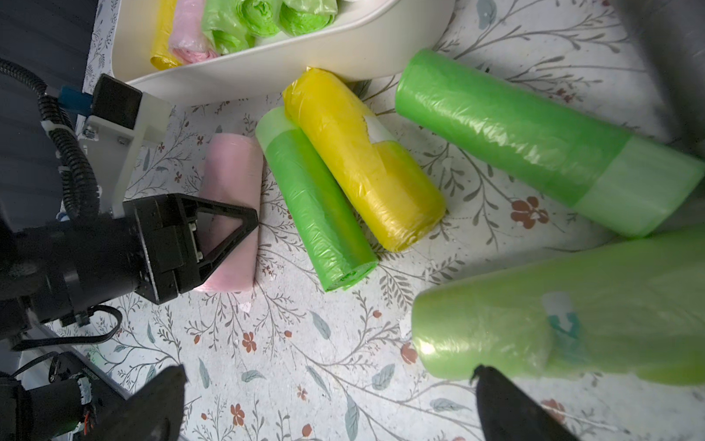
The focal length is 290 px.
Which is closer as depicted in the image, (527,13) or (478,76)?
(478,76)

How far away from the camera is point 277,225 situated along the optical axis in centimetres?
27.9

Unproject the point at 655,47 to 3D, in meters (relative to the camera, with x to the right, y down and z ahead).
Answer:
(0.144, -0.077, 0.150)

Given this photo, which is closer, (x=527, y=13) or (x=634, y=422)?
(x=634, y=422)

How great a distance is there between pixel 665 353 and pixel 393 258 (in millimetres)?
138

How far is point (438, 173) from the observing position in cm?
21.8

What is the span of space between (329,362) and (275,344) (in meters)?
0.057

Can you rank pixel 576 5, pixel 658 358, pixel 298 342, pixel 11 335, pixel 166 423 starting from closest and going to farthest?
pixel 166 423 < pixel 658 358 < pixel 11 335 < pixel 576 5 < pixel 298 342

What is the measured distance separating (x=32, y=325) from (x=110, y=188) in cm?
8.6

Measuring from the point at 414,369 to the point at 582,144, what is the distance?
0.160 metres

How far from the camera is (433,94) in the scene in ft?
0.606

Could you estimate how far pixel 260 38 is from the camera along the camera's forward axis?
0.310 m

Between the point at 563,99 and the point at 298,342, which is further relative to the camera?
the point at 298,342

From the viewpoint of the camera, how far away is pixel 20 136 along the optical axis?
50.6cm

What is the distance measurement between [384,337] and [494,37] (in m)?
0.213

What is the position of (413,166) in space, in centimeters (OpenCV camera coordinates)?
(3.7, -3.2, 18.8)

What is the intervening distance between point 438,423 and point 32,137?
793 mm

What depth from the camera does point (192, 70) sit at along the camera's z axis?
0.243 metres

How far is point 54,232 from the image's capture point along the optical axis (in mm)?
165

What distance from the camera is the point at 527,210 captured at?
7.52 inches

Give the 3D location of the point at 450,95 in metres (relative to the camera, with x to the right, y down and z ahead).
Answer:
(0.058, -0.070, 0.180)

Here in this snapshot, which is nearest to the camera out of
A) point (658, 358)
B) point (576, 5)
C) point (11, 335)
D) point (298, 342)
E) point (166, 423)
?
point (166, 423)

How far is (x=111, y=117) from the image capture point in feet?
0.603
